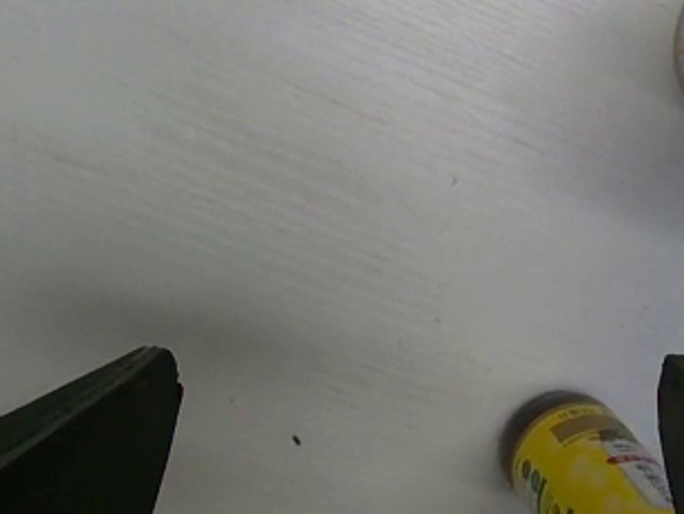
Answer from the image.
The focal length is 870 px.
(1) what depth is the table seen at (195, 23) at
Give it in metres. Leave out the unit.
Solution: 0.258
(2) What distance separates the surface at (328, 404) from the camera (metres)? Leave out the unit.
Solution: 0.292
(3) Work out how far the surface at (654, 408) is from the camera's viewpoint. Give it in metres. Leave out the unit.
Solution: 0.310
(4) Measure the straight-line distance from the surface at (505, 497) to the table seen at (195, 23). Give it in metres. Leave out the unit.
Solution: 0.192
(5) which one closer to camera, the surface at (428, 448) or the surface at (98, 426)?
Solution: surface at (98, 426)
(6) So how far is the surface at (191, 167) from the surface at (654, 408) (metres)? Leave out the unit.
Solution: 0.185
